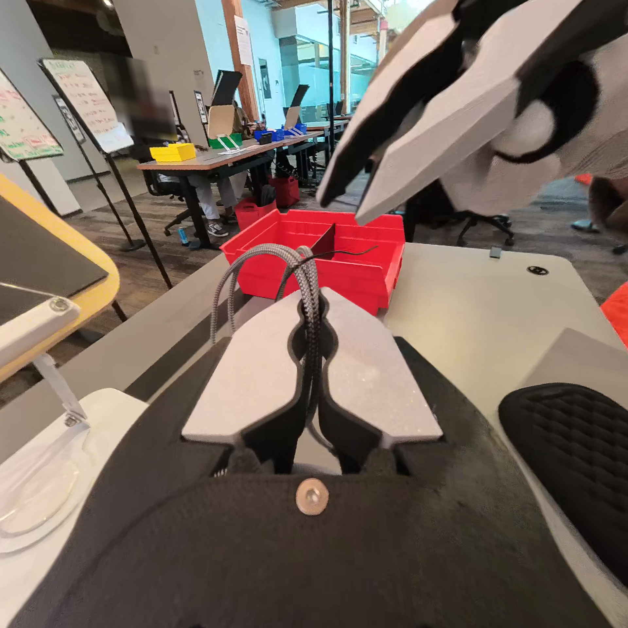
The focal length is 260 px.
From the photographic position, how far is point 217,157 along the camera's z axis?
2171 mm

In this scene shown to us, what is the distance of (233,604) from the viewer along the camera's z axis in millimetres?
38

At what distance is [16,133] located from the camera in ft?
3.02

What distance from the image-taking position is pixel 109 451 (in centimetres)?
29.2

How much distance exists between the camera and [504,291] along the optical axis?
470 mm

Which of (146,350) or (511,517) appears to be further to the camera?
(146,350)

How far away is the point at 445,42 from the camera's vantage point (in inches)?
4.45

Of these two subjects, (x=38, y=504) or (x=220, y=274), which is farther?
(x=220, y=274)

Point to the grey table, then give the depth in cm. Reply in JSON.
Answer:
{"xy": [476, 305], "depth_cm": 44.7}

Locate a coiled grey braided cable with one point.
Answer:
(270, 249)

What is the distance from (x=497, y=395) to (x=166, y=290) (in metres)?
2.16

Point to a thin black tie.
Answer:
[343, 253]

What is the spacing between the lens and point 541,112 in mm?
101

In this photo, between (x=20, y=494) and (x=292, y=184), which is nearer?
(x=20, y=494)

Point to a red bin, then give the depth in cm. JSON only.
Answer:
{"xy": [357, 271], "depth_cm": 38.4}

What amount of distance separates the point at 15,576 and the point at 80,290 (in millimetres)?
240

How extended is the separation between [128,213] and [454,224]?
13.621 feet

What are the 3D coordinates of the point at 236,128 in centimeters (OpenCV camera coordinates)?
(-78.1, -187.9, 267.2)

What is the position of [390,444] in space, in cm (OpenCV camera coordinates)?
(1.8, 3.1, 6.2)

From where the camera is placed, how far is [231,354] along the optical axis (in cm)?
8.7

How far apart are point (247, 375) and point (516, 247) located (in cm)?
271.8
